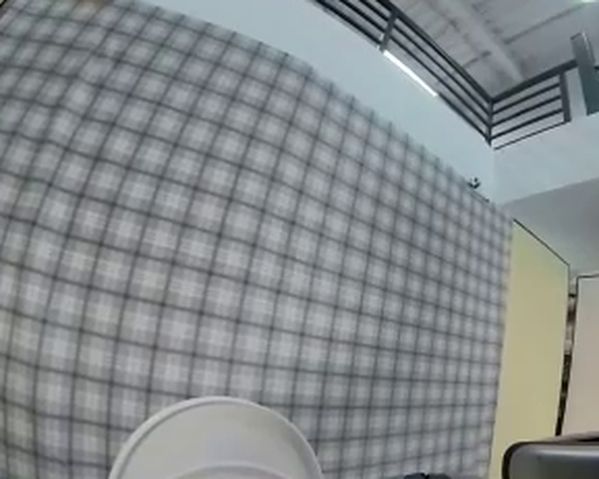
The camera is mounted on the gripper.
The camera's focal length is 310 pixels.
I want to know how far the point at (409, 461) is from the camera. (Unit: cm) Roughly is fine. Answer in JSON. -> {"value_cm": 73}
Can you tell if the point at (179, 148) is closer to the camera than the point at (521, 349)? Answer in JSON. -> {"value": true}
Depth estimate for the point at (121, 374), please. (Unit: cm) Roughly is fine. Answer in JSON. -> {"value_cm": 57}
